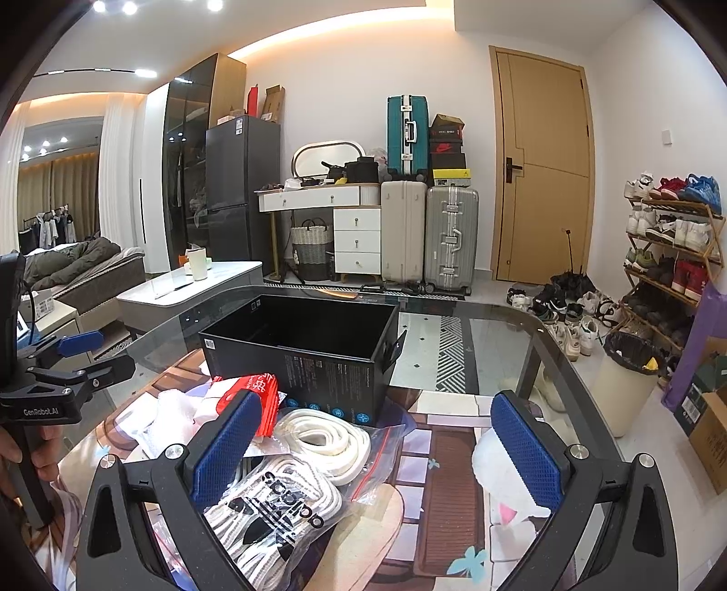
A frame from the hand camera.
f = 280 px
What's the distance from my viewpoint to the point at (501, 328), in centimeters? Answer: Around 51.3 cm.
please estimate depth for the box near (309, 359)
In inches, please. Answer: Close to 8.1 in.
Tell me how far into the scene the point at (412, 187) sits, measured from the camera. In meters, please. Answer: Its depth is about 1.669 m.
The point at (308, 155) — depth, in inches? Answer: Estimated at 81.0 in.
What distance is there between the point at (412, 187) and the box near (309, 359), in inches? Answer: It's about 67.7 in.
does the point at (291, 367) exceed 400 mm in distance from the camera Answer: nope
